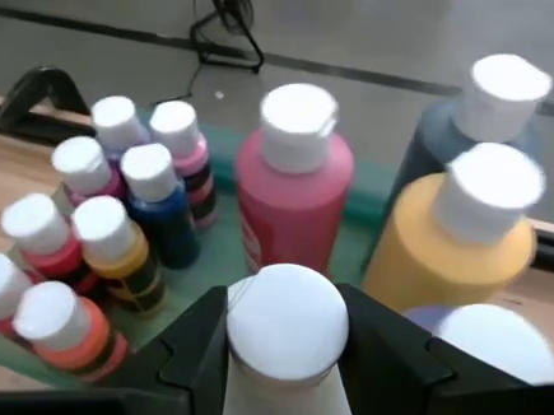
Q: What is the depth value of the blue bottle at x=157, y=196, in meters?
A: 0.230 meters
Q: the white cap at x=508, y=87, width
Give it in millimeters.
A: 26 millimeters
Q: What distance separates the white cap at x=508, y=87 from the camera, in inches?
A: 5.9 inches
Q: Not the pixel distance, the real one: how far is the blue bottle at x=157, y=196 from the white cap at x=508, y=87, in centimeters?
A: 17.0 centimeters
